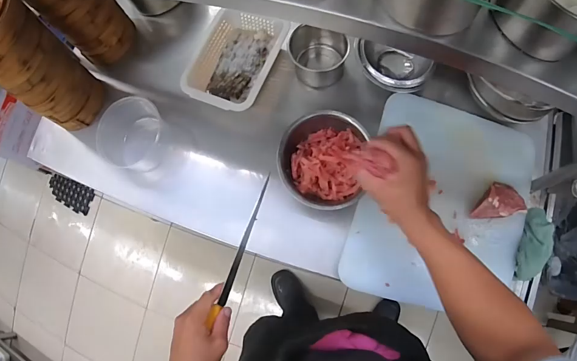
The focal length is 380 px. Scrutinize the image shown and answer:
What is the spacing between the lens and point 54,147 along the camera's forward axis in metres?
0.772

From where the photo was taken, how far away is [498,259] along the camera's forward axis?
628 millimetres

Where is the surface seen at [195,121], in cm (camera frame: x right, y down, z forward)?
(-20.1, -12.5, 78.0)

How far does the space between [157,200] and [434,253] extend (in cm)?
55.4

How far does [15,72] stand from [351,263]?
0.695 metres

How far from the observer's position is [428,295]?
2.047ft

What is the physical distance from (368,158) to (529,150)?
1.407ft

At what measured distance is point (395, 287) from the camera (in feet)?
2.080

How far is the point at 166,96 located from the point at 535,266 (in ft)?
2.817

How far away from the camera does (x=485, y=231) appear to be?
2.115 feet

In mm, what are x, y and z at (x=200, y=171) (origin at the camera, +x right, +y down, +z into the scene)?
(-178, -17, 742)

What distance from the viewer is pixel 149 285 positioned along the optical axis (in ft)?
4.986

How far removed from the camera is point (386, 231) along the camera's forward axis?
2.112 feet

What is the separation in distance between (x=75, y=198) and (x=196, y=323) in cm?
137.8

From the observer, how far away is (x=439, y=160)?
0.675 metres

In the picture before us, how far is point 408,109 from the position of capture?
691mm

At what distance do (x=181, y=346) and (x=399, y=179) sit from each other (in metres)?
0.386

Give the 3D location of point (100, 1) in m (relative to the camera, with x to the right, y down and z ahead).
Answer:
(-0.406, -0.375, 0.660)
